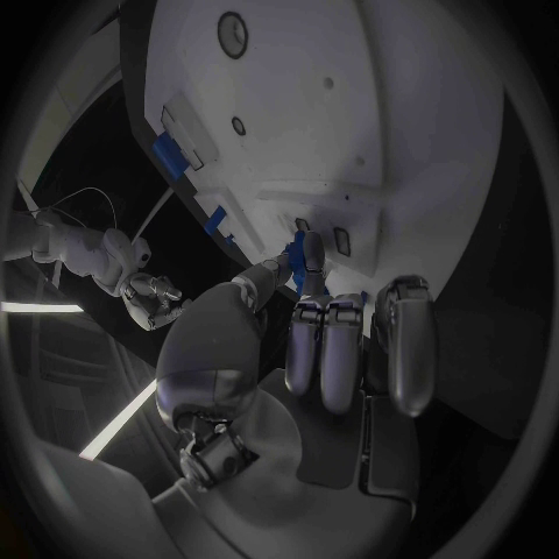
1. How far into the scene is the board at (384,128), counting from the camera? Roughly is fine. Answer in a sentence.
It's 0.05 m away.
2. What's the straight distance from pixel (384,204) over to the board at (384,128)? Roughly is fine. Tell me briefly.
Around 0.04 m, point to point.
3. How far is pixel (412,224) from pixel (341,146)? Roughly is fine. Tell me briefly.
~0.05 m
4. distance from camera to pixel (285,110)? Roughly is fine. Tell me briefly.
Maybe 0.06 m.
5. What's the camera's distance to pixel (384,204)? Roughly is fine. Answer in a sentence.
It's roughly 0.08 m from the lens.
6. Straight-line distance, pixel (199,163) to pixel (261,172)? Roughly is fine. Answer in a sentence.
I'd say 0.07 m.
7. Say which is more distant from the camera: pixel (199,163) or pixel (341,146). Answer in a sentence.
Pixel (199,163) is further away.
